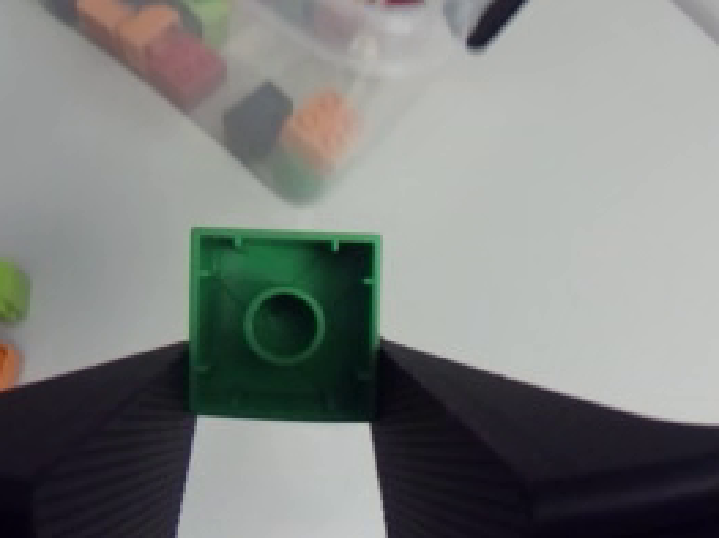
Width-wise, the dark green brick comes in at 3.0 centimetres.
